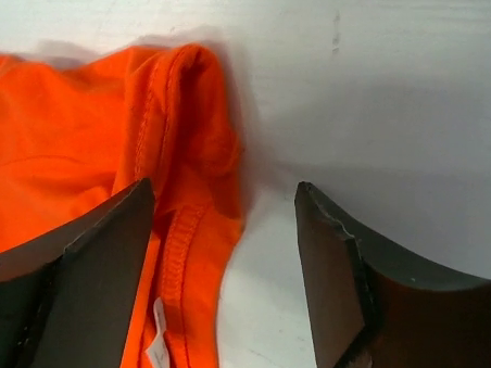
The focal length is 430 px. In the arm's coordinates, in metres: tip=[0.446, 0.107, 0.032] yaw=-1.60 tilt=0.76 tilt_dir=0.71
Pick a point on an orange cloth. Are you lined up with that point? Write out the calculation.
Orange cloth: at (10, 144)
Where the gripper would land if it went straight down: (248, 176)
Gap right in the picture ~ -0.151 m
Gap up in the picture ~ -0.015 m, after correcting for the viewing angle (in raw pixels, the point is above the landing spot)
Picture right, in the arm's axes = (cos(yaw), sin(yaw)) = (cos(-1.60), sin(-1.60)) = (-0.029, -1.000)
Picture up, in the arm's axes = (-sin(yaw), cos(yaw)) = (1.000, -0.029)
Move = gap right * picture right + gap up * picture up = -0.151 * (-0.029, -1.000) + (-0.015) * (1.000, -0.029) = (-0.011, 0.151) m
Goal = tip + move = (0.446, 0.107) + (-0.011, 0.151) = (0.435, 0.258) m
Length of the move = sqrt((-0.011)**2 + 0.151**2) = 0.151 m
Lined up (within 0.02 m)? 0.151 >= 0.02, so no
